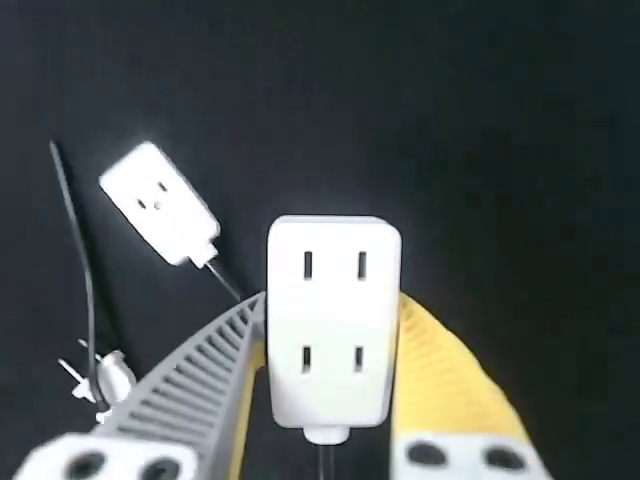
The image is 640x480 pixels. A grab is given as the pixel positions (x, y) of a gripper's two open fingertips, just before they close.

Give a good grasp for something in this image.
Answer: [[125, 246], [213, 175]]

